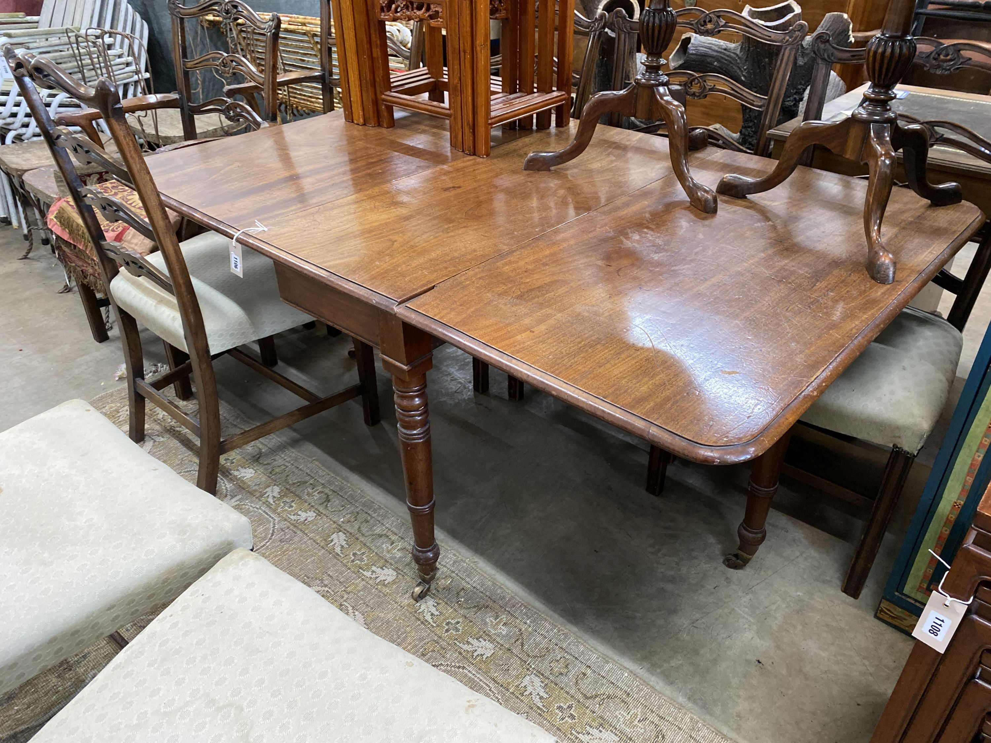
**how wide the white auction tag located at (x=938, y=621) is? I need it in meters. Number only.**
0.05

**Tell which is farther away: the wooden table top located at (x=588, y=264) or the carved chair back located at (x=114, y=208).**
carved chair back

**So how far away from us is the white auction tag located at (x=938, y=621) in this picture? I need it in meters. Number only.**
1.28

**At what distance from the camera does the patterned cushion located at (x=215, y=297) appear? I need it in meters. Number only.**
2.02

**Length of the patterned cushion located at (x=215, y=297)? I need it in meters. Number only.**
0.45

